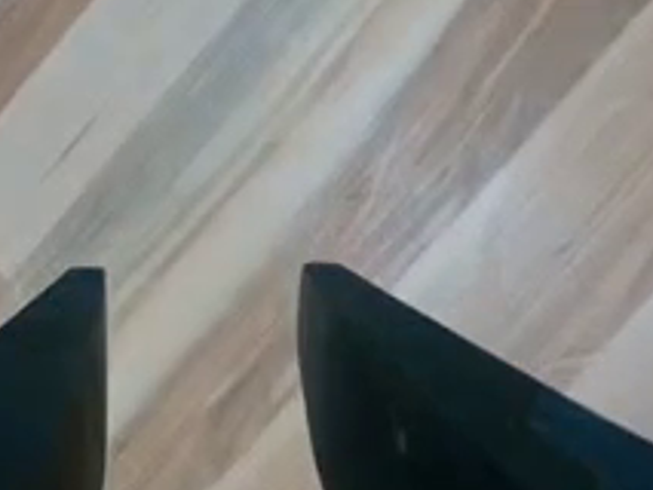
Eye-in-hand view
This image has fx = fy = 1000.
How far is point 216,44 from where the picture was taken?
1) 46.3 cm 2) 75.1 cm 3) 28.5 cm 4) 17.6 cm
3
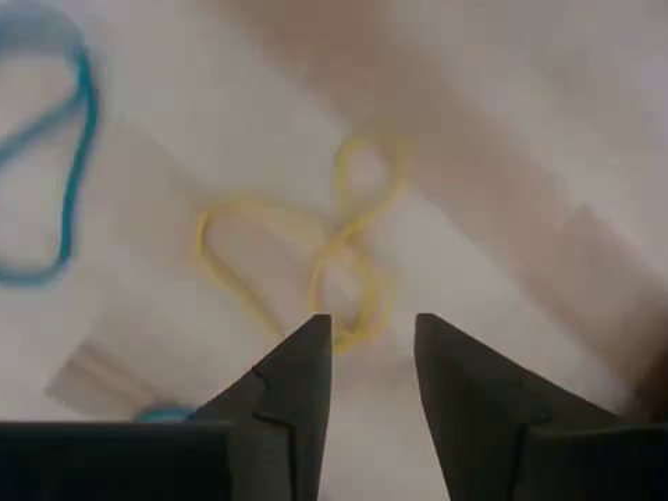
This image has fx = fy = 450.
How far is point 458,201 from where the picture was taken?
1) 4.1 cm 2) 16.9 cm 3) 8.3 cm
2
